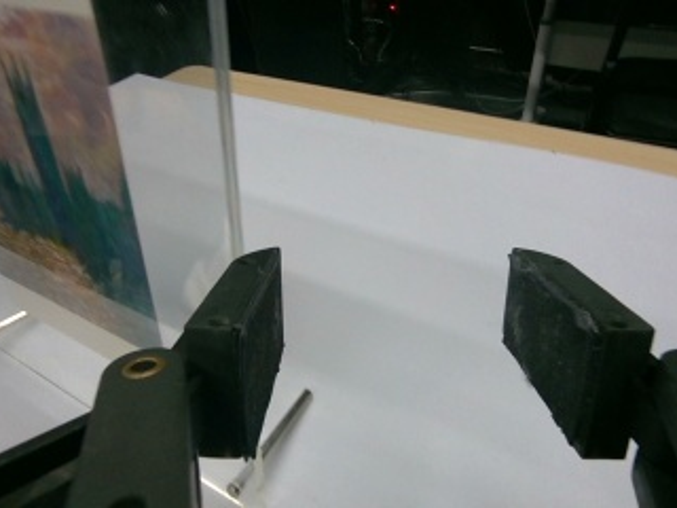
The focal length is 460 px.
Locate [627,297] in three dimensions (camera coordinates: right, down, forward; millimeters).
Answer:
(201, 30, 310)

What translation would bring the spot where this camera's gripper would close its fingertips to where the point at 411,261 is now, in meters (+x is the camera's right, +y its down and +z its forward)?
(0.044, -0.001, 0.243)

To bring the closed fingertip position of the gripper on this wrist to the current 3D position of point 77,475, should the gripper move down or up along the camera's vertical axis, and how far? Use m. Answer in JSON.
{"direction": "down", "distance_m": 0.018}

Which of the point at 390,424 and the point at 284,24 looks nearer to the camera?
the point at 390,424

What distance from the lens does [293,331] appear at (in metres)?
0.32

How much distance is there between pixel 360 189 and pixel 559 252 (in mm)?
182

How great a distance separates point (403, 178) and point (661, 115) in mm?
780

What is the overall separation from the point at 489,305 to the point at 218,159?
0.24 metres

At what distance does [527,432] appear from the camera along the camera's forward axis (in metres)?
0.25

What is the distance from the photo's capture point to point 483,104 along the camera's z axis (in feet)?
5.79

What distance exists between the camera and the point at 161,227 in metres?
0.16

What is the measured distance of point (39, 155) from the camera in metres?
0.18

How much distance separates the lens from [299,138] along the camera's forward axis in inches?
20.24

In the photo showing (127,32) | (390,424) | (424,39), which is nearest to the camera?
(127,32)

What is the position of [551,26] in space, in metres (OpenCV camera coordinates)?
(0.710, -0.759, 1.496)

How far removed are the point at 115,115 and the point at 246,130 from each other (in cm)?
40.3

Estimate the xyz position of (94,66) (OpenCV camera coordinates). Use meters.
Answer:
(-0.076, -0.058, 0.145)

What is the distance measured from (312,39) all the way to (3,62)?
1.89 meters

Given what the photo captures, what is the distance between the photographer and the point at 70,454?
0.07m

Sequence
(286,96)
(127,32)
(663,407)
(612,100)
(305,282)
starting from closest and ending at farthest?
(663,407), (127,32), (305,282), (286,96), (612,100)

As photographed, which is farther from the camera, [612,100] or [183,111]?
[612,100]

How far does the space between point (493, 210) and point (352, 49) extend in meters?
1.70

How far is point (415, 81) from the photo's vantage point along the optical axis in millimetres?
1937

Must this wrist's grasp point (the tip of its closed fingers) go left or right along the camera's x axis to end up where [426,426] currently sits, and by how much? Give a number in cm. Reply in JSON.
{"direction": "right", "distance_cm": 3.6}

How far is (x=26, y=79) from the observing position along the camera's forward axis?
0.541ft

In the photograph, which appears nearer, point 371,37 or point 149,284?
point 149,284

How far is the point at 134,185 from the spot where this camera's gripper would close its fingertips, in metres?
0.10
